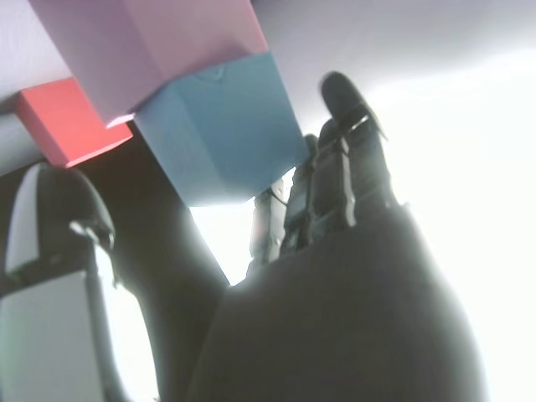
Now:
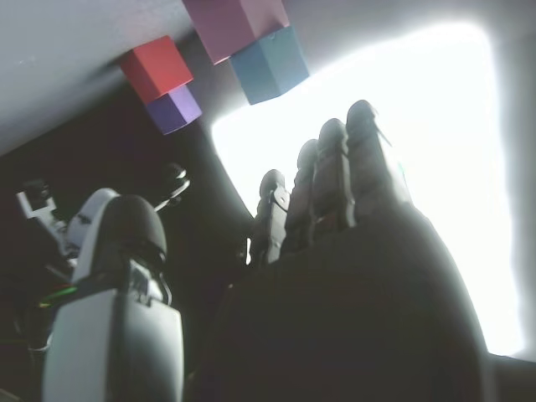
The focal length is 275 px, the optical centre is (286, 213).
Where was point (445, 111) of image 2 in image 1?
out of view
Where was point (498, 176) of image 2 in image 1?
out of view
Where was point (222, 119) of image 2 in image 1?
hidden
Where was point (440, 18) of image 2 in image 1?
out of view
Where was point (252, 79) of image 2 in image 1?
[177, 164]
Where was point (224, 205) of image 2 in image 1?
[201, 276]
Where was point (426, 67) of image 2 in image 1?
[517, 139]
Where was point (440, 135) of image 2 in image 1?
[525, 243]
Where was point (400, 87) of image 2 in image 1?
[462, 166]
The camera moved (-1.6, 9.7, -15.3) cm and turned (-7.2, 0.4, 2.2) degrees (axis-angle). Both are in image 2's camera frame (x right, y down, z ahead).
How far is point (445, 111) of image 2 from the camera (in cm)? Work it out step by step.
In image 1: out of view, so can't triangulate
Depth ≈ 35.6 cm
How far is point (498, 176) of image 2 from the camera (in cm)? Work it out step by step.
In image 1: out of view, so can't triangulate
Depth ≈ 37.6 cm
